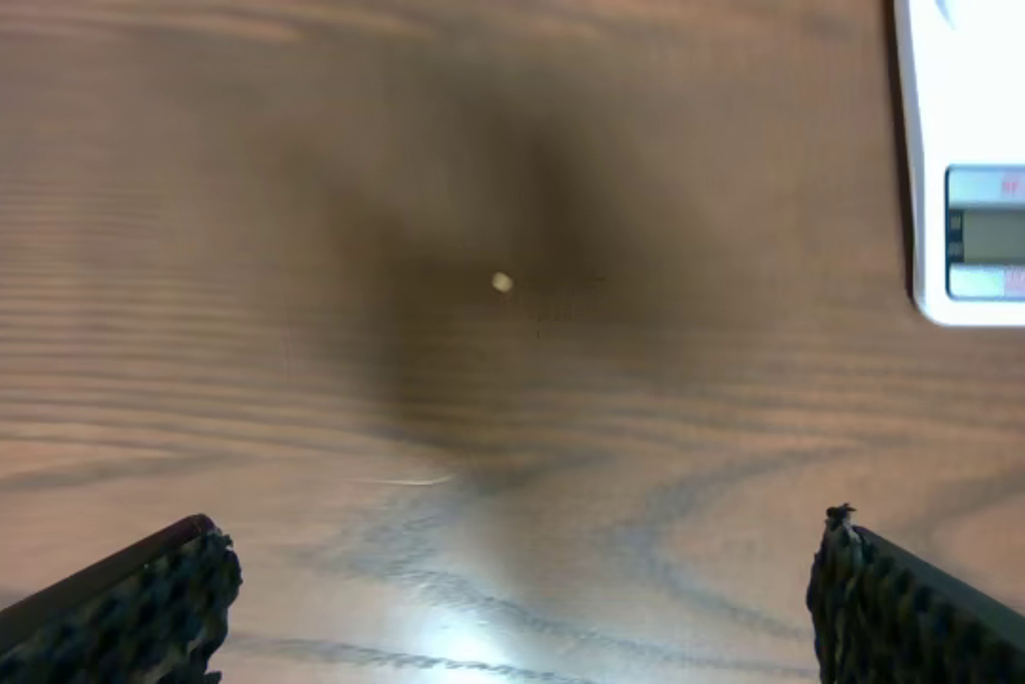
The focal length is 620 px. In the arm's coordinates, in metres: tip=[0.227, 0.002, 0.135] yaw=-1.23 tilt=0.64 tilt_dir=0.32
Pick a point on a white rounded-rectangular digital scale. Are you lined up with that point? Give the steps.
White rounded-rectangular digital scale: at (1014, 65)
Going straight down, the gripper lands at: (517, 497)
Gap right in the image ≈ 0.198 m
Gap up in the image ≈ 0.172 m
Image right, in the arm's axes = (cos(yaw), sin(yaw)) = (cos(-1.23), sin(-1.23)) = (0.334, -0.942)
Image up, in the arm's axes = (-sin(yaw), cos(yaw)) = (0.942, 0.334)
Move = gap right × image right + gap up × image up = 0.198 × (0.334, -0.942) + 0.172 × (0.942, 0.334) = (0.228, -0.129) m
Goal = tip + move = (0.227, 0.002) + (0.228, -0.129) = (0.455, -0.127) m
Length of the move = √(0.228² + (-0.129)²) = 0.262 m
Lined up (within 0.02 m)? 0.262 ≥ 0.02, so no
